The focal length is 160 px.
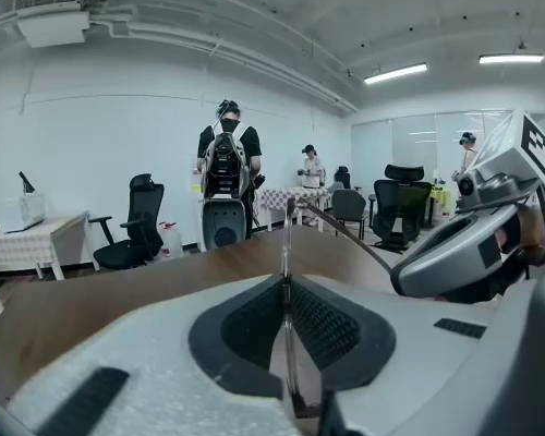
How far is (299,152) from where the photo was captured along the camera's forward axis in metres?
3.10

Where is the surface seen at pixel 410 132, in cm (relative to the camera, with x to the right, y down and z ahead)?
(309.7, -183.2, 266.4)

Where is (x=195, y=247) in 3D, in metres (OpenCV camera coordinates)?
(-1.081, 0.440, 2.251)

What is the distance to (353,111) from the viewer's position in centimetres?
354.3

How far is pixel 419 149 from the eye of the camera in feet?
8.60

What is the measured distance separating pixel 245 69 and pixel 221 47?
30.17 inches

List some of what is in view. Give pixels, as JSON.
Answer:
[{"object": "glasses", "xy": [287, 278]}]

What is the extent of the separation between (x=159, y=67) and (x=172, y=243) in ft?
7.52

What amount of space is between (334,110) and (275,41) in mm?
2392

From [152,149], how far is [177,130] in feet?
1.33

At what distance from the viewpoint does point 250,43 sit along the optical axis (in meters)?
1.79

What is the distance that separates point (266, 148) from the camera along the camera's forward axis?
2.64 m

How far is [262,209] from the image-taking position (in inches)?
110.03

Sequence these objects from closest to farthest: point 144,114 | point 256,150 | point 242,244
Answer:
point 242,244 < point 256,150 < point 144,114

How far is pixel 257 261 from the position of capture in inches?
21.67

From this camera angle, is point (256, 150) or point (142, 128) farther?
point (142, 128)

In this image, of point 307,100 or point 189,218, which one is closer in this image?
point 189,218

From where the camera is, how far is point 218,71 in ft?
6.11
